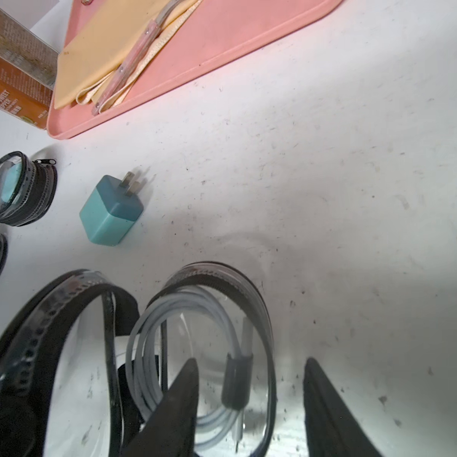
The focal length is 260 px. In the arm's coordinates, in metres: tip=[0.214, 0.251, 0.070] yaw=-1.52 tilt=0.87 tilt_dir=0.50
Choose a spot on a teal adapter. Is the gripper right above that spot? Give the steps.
Teal adapter: pixel (111, 215)
Going straight down, the gripper lands at: (300, 350)
Error right in the picture ≈ -0.148 m
Error up in the picture ≈ 0.090 m
Picture right, in the arm's axes = (cos(yaw), sin(yaw)) = (cos(-1.52), sin(-1.52)) = (0.051, -0.999)
Picture up, in the arm's axes = (-sin(yaw), cos(yaw)) = (0.999, 0.051)
Move = error right × picture right + error up × picture up = -0.148 × (0.051, -0.999) + 0.090 × (0.999, 0.051) = (0.082, 0.152) m
Target = tip + move = (0.214, 0.251) + (0.082, 0.152) = (0.296, 0.403) m
Distance to move = √(0.082² + 0.152²) = 0.173 m
Lined up (within 0.02 m)? 0.173 ≥ 0.02, so no
